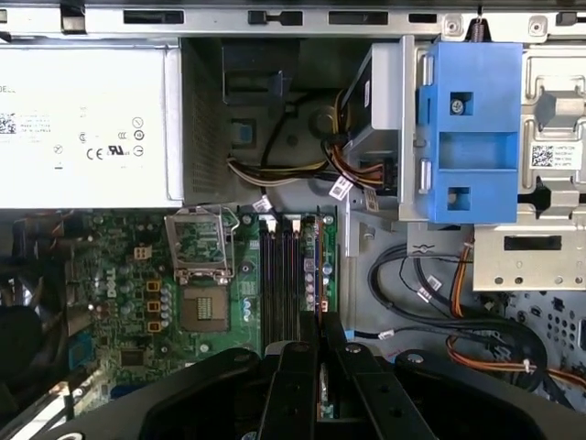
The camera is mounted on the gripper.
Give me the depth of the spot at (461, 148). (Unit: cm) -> I'd estimate 17 centimeters.
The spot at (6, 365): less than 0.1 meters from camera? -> No.
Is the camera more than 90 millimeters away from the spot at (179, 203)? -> Yes.
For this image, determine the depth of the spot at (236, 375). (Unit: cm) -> 10 centimeters or so.
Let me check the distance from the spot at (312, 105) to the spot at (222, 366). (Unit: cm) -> Around 27 centimeters.
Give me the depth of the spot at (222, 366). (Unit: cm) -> I'd estimate 10 centimeters.
